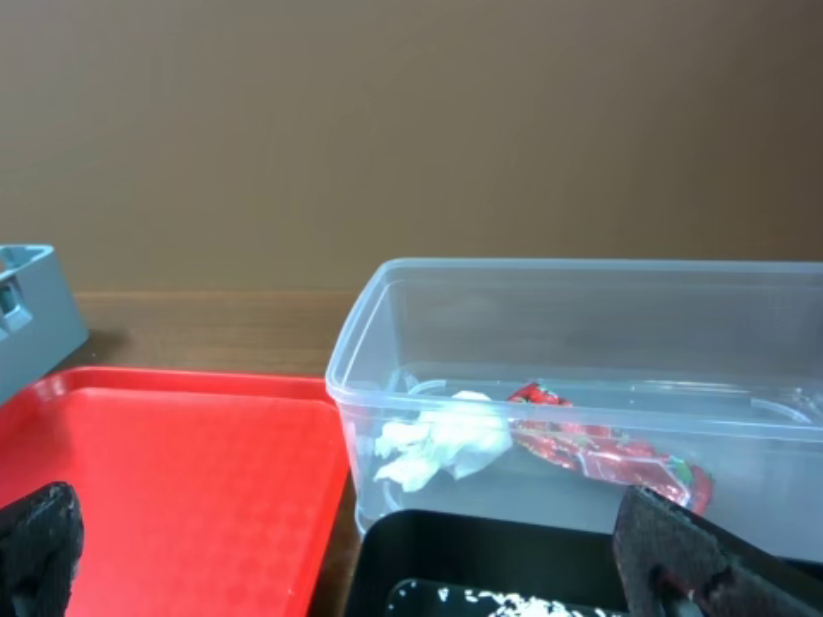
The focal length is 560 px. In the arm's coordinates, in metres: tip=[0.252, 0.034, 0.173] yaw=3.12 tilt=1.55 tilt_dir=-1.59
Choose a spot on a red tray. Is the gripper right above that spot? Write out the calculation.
Red tray: at (199, 455)
Where the gripper would land: below the image
Gap right in the image ≈ -0.122 m
Gap up in the image ≈ 0.238 m
Image right, in the arm's axes = (cos(yaw), sin(yaw)) = (cos(3.12), sin(3.12)) = (-1.000, 0.022)
Image up, in the arm's axes = (-sin(yaw), cos(yaw)) = (-0.022, -1.000)
Move = gap right × image right + gap up × image up = -0.122 × (-1.000, 0.022) + 0.238 × (-0.022, -1.000) = (0.117, -0.241) m
New position = tip + move = (0.252, 0.034) + (0.117, -0.241) = (0.369, -0.207) m
Length of the move = √(0.117² + (-0.241)²) = 0.268 m
Lined up (within 0.02 m)? 0.268 ≥ 0.02, so no
